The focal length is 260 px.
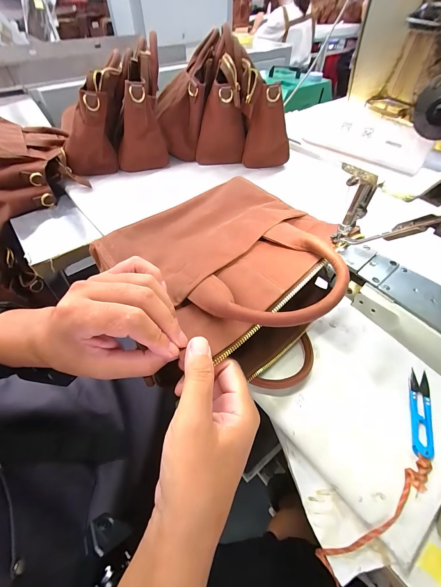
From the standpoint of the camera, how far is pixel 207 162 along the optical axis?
0.671m

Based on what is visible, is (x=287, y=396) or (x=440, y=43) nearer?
(x=440, y=43)

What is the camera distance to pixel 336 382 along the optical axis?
318 millimetres

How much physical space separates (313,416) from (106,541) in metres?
0.221

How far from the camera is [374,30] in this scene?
0.141 metres

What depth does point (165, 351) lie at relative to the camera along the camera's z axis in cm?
20.2

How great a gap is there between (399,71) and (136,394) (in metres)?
0.446

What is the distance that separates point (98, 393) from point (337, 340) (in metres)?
0.357

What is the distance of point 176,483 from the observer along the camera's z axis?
16.2 centimetres

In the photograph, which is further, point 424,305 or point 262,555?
point 262,555

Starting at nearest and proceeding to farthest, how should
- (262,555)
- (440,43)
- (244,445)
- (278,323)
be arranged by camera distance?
(440,43)
(244,445)
(278,323)
(262,555)

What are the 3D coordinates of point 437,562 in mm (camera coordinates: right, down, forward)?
(200, 248, 239)

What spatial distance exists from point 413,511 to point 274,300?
236 millimetres

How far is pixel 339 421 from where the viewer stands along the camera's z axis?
28.9 cm

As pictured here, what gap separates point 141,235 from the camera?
0.323 metres

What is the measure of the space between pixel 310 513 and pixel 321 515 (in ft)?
0.035

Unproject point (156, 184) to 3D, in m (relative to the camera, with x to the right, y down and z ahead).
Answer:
(-0.159, -0.271, 0.646)

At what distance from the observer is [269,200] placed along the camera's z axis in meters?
0.337

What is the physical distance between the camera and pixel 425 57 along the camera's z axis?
0.131 metres

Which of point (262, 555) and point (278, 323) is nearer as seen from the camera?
point (278, 323)

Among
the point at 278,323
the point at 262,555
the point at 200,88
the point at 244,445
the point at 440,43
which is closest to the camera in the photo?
the point at 440,43

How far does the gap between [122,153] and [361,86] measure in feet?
1.867

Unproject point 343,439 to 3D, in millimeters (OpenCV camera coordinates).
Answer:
(130, 155, 275)
